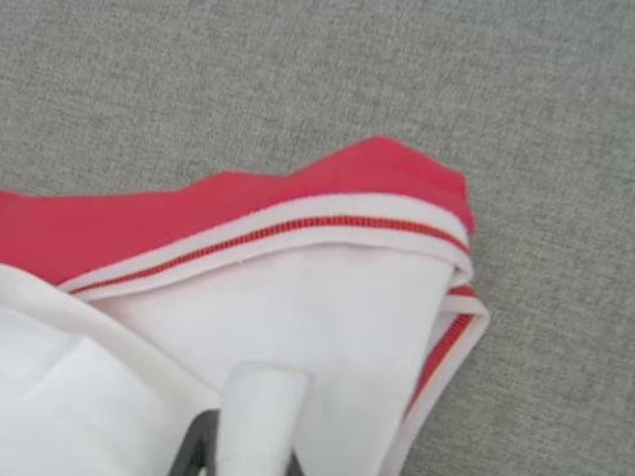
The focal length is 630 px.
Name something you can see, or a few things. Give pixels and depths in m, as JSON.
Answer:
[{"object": "white cloth", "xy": [23, 383], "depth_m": 0.124}]

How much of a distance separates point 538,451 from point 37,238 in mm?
148

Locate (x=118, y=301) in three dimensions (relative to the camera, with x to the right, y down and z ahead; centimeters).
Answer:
(-5.2, 1.6, 15.9)

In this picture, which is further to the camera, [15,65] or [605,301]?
[15,65]

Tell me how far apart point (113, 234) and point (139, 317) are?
31 millimetres

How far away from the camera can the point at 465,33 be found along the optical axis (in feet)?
0.627

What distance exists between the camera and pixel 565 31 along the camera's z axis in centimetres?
18.8

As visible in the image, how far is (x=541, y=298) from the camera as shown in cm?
16.5

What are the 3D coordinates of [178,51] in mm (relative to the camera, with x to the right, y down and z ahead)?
(-43, -56, 202)

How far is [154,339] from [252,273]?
3.0cm

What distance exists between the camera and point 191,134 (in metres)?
0.191

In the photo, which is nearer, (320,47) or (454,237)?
(454,237)

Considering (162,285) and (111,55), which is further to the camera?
(111,55)

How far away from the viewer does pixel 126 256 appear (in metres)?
0.168

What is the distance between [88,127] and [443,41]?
0.348 feet

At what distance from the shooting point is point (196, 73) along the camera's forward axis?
19.8 centimetres

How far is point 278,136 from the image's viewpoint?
0.187 metres

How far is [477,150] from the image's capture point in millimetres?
179
